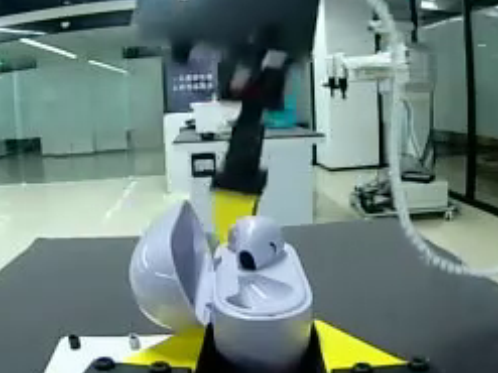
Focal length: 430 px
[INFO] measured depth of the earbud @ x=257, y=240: 0.11 m
